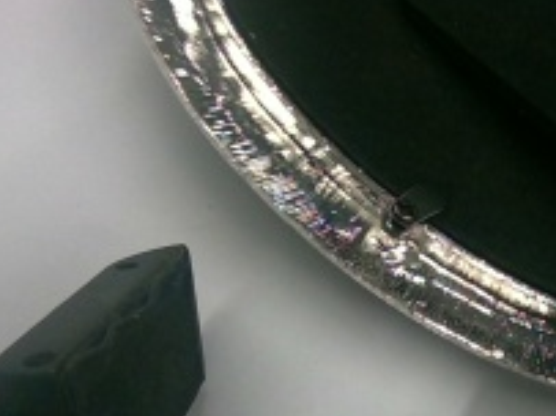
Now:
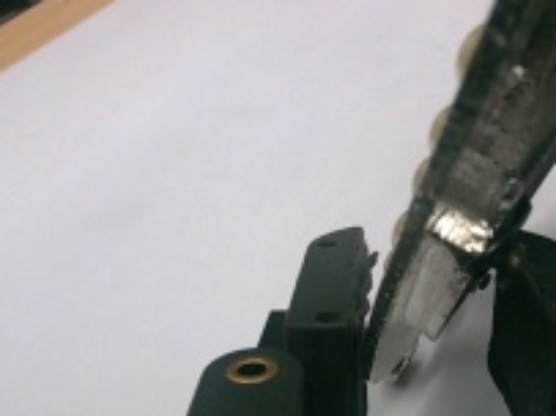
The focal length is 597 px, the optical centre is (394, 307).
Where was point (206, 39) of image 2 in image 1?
out of view
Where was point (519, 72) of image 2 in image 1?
moved
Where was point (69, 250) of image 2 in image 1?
out of view
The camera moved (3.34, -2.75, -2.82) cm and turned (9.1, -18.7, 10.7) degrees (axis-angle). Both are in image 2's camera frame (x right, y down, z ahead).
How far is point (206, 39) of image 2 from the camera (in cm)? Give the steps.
Match in image 1: out of view, so can't triangulate
Depth ≈ 28.8 cm
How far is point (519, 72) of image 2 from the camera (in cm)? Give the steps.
Match in image 1: it moved, so can't triangulate
Depth ≈ 6.7 cm
